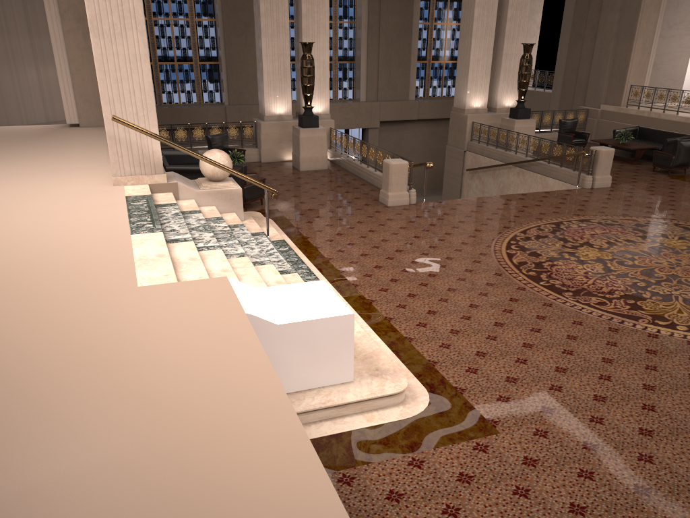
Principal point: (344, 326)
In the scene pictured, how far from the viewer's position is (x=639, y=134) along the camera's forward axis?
1670 centimetres

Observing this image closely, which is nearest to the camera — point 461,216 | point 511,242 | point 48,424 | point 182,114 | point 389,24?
point 48,424

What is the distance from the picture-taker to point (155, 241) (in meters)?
6.21

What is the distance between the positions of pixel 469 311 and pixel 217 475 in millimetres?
4708

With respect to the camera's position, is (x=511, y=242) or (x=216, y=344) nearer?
(x=216, y=344)

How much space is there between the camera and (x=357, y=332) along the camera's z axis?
6.17m

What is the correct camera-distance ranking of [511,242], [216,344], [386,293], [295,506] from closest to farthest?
[295,506] → [216,344] → [386,293] → [511,242]

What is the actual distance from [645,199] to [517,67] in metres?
6.93

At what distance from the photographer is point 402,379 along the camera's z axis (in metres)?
5.34

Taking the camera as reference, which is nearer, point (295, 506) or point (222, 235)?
point (295, 506)

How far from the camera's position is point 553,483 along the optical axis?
4.32 m

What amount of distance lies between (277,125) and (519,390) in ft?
37.8

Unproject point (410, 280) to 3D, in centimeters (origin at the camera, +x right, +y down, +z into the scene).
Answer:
(87, -62, 790)

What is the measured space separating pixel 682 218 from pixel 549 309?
17.9 ft

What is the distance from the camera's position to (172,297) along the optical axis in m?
4.89

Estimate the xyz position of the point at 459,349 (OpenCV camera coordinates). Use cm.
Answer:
(119, 23, 618)

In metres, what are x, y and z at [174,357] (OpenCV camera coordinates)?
(-1.14, 0.20, 3.99)

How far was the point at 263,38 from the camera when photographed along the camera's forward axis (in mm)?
14243

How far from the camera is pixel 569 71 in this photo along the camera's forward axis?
19.5 metres

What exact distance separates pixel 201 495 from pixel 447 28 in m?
24.2

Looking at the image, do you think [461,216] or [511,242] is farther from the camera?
[461,216]

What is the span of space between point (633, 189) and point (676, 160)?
6.81 ft

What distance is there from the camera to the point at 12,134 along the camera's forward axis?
41.6ft
